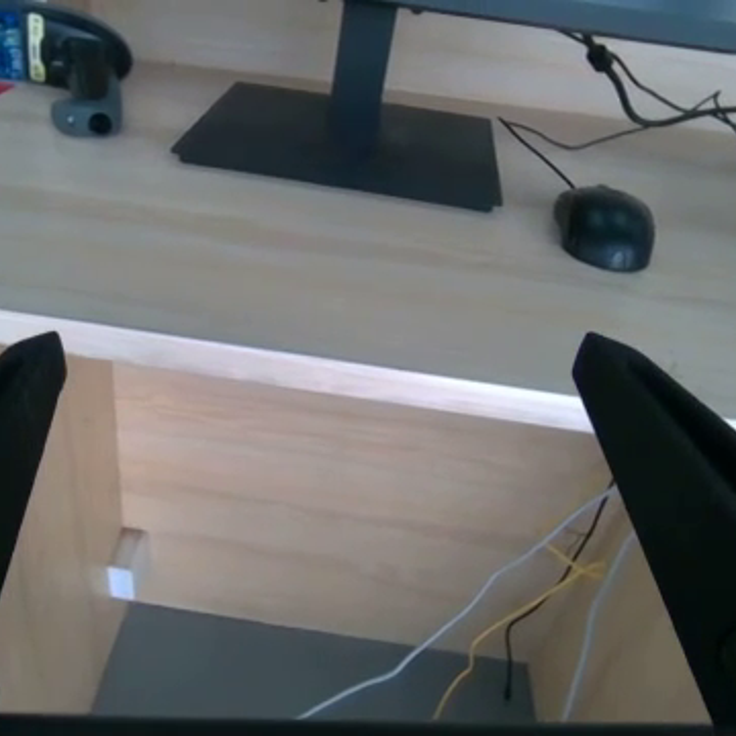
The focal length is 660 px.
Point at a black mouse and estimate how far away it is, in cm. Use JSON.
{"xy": [610, 225], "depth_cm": 37.0}
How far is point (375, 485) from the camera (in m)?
0.900
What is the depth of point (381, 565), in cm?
99.4
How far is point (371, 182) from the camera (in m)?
0.417
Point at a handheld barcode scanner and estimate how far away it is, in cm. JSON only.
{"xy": [90, 82], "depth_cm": 46.5}
